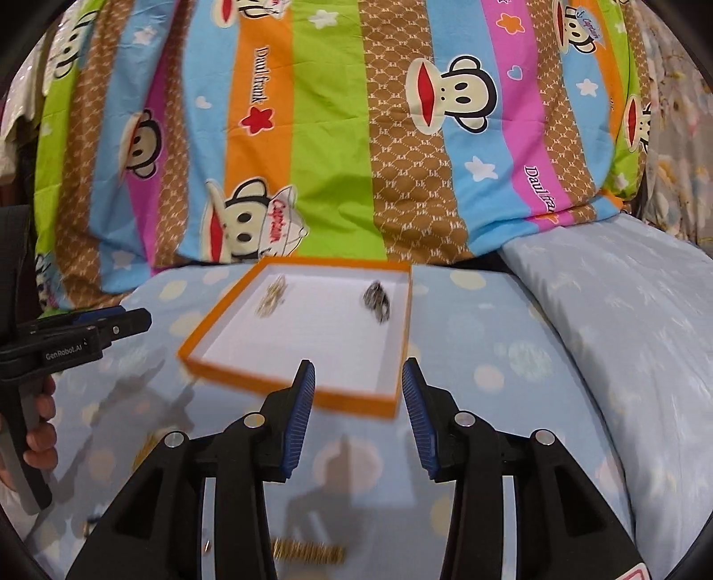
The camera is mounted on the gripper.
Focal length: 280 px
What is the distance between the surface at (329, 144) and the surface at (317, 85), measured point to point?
~14.4 centimeters
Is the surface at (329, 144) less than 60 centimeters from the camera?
Yes.
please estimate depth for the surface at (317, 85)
Estimated at 41.7 centimeters.
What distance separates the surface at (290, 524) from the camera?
About 13.2 centimeters.
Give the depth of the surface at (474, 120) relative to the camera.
Estimated at 42.5 centimeters.
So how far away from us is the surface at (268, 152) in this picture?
Close to 44.3 centimeters.
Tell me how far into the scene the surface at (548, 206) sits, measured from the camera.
40.0 centimeters.
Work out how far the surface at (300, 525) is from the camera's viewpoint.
About 13.2 centimeters.
